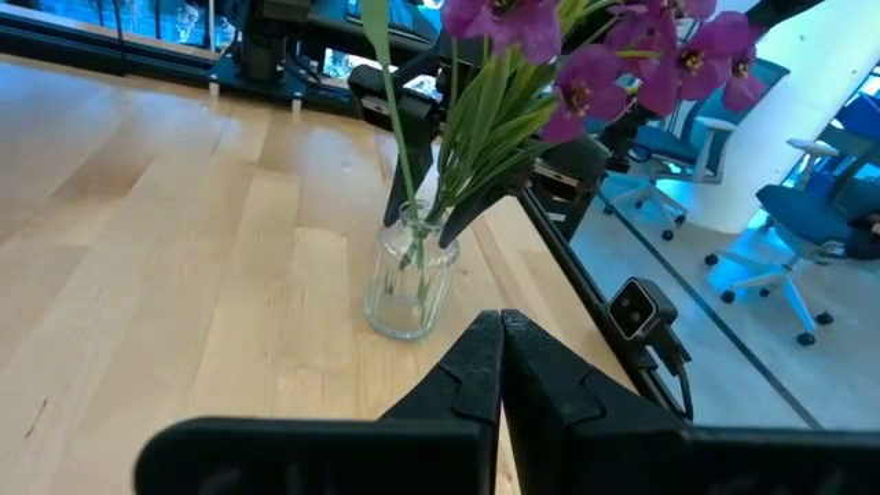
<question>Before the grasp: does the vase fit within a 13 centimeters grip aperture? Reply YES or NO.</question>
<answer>YES</answer>
